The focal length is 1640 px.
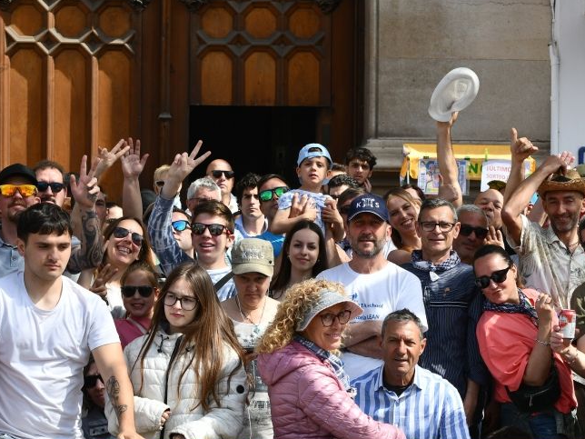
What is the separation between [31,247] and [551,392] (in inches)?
111

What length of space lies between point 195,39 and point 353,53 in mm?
1364

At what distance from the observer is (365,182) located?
1248 centimetres

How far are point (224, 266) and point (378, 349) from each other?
4.29 ft

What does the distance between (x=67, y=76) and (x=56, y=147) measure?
0.62m

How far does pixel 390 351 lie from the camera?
773cm

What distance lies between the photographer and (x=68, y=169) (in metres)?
14.1

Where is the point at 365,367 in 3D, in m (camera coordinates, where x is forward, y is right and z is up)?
(8.34, 0.37, -0.75)

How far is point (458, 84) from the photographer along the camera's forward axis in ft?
34.8

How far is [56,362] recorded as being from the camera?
297 inches

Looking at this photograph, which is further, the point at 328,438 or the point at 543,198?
the point at 543,198

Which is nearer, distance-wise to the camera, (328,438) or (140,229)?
(328,438)

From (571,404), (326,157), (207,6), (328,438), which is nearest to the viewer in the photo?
(328,438)

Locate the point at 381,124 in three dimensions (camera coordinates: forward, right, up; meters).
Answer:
(13.75, 0.75, 0.80)

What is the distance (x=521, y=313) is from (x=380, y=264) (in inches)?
32.6

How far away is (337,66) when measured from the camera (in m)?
14.4

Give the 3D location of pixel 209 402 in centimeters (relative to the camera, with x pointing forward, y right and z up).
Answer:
(759, -38, -84)

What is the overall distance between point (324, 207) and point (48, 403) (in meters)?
3.25

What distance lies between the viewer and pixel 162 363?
7.77 metres

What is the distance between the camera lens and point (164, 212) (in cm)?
1008

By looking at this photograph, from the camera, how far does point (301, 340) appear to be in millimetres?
7388

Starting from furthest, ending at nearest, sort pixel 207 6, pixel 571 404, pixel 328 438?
pixel 207 6 > pixel 571 404 > pixel 328 438

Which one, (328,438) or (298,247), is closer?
(328,438)
